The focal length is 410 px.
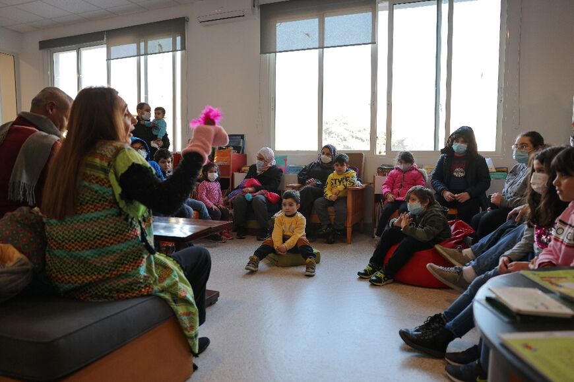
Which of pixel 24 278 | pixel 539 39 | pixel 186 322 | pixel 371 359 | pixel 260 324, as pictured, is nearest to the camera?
pixel 24 278

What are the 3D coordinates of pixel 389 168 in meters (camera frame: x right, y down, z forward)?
(1.22, -0.27, 4.89)

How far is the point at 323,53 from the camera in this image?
5.52 m

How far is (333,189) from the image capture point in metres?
4.72

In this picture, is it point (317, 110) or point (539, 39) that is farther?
point (317, 110)

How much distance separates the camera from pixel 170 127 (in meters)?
6.52

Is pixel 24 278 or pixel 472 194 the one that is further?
pixel 472 194

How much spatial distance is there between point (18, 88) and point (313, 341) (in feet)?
26.2

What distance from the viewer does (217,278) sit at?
3.20 m

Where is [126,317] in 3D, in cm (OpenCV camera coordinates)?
(-54, 42, 137)

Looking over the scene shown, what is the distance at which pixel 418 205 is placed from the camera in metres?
3.09

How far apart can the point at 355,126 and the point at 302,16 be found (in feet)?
5.32

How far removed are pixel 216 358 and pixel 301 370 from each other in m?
0.41

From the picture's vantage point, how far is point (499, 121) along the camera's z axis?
4738 millimetres

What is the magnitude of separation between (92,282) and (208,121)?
0.70 meters

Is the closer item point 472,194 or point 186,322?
point 186,322

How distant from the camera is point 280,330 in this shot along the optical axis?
223cm

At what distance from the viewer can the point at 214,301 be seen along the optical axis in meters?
2.66

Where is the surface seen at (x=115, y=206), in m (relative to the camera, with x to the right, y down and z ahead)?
(-0.58, 0.05, 1.38)

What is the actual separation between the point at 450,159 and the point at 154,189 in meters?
3.52

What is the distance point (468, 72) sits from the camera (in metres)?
4.86

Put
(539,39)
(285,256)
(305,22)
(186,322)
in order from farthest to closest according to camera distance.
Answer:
(305,22), (539,39), (285,256), (186,322)

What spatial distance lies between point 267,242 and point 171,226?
1.07 meters
